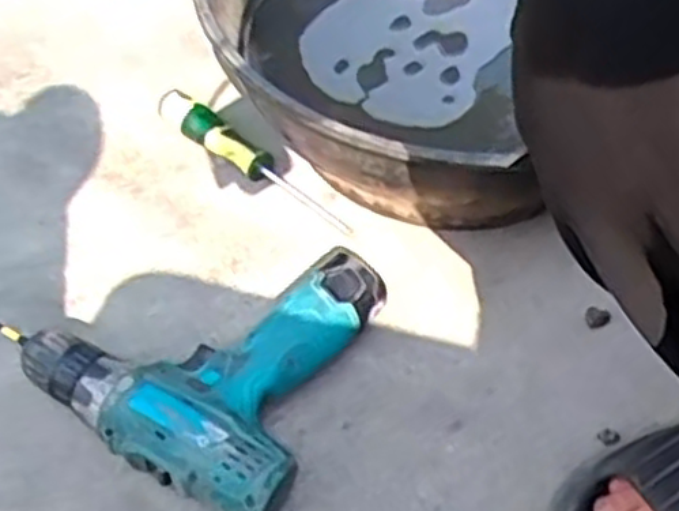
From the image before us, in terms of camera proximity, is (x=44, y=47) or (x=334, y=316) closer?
(x=334, y=316)

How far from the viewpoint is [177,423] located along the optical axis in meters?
0.538

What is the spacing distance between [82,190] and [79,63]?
128 millimetres

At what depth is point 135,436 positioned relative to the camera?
21.39 inches

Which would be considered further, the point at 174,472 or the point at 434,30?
the point at 434,30

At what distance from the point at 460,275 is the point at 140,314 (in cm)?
21.9

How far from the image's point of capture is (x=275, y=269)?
2.198ft

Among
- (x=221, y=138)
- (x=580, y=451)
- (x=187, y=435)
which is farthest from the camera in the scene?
(x=221, y=138)

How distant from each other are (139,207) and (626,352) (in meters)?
0.356

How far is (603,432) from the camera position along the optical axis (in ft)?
1.953

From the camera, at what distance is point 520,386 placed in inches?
24.38

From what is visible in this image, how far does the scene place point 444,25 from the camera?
0.760 m

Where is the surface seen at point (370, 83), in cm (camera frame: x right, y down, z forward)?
(2.3, -12.7, 71.4)

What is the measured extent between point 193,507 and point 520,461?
0.199 metres

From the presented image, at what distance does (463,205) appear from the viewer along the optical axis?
63.9 centimetres

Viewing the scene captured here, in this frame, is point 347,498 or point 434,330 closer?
point 347,498

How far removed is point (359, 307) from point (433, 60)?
0.223 meters

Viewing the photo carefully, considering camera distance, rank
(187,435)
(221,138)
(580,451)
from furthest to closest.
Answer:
1. (221,138)
2. (580,451)
3. (187,435)

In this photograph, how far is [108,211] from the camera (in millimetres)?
697

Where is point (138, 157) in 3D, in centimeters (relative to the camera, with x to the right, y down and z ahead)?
(-15.3, -7.4, 73.1)

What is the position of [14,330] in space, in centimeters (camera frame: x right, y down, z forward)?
(-20.2, 4.7, 59.7)

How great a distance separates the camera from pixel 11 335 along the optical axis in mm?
597

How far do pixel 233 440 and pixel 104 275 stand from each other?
7.08 inches
